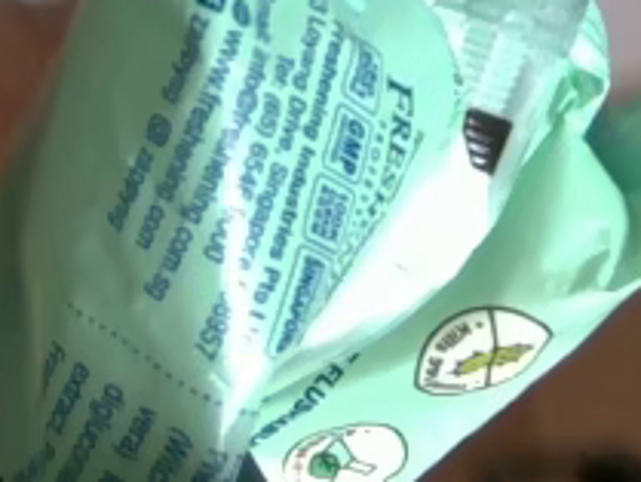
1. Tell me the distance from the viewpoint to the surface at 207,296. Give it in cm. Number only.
6.9
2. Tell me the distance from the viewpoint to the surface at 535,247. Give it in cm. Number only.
11.5
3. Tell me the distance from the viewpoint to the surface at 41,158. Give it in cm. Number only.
7.6
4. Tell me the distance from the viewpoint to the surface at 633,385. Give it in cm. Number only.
109.1
